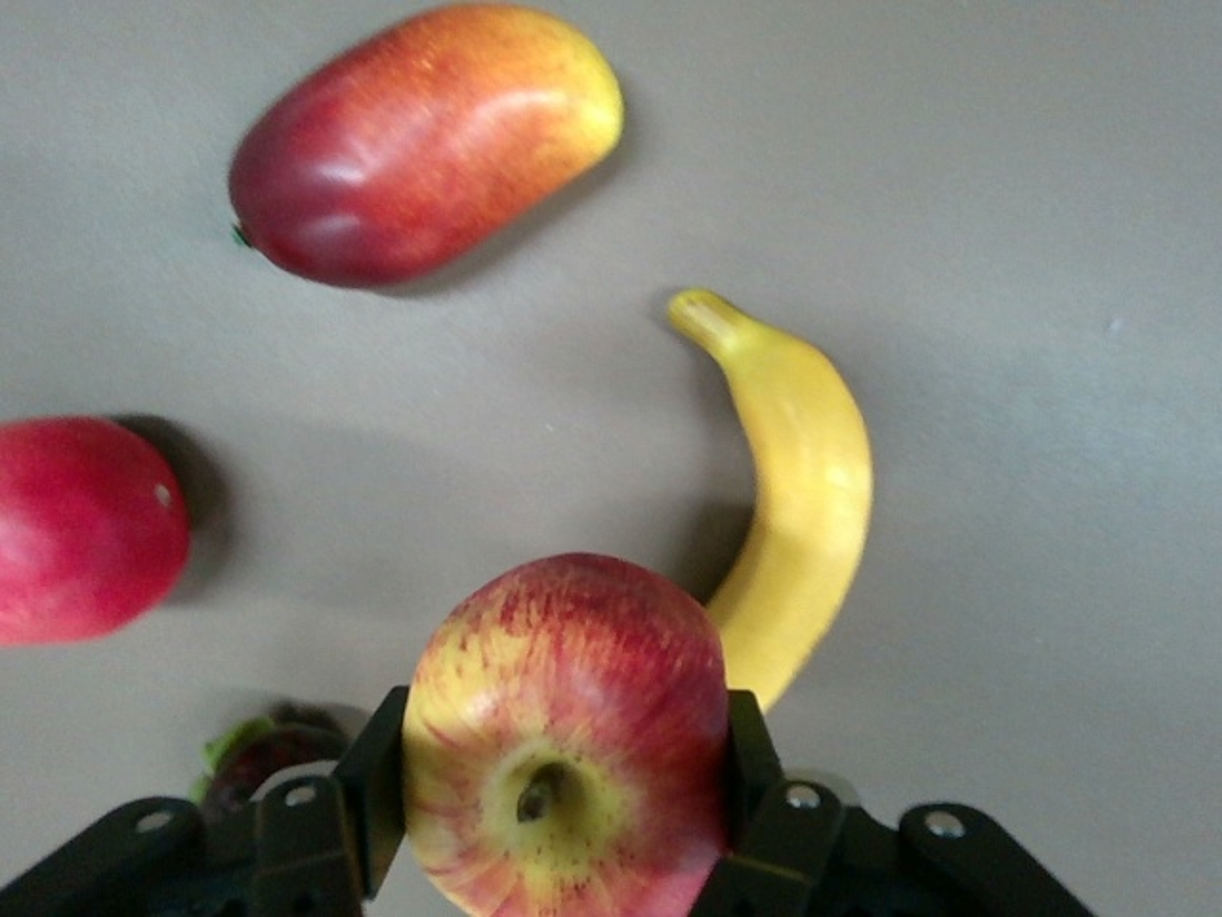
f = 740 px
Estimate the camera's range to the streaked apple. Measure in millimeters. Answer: 128
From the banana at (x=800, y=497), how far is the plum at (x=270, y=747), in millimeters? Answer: 205
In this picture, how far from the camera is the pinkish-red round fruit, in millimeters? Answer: 217
